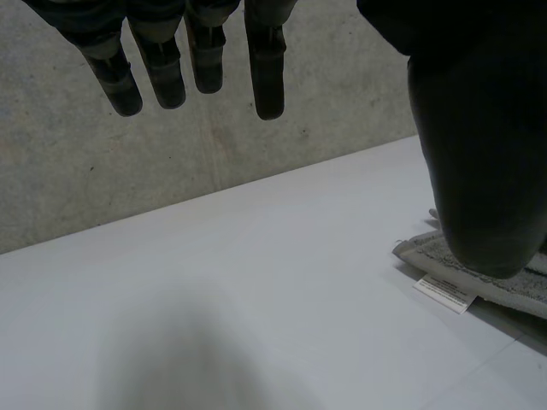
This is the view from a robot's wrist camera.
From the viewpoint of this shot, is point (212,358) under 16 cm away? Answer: no
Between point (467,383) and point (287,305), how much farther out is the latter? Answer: about 10.0 cm
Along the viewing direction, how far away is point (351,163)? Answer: about 71.2 cm
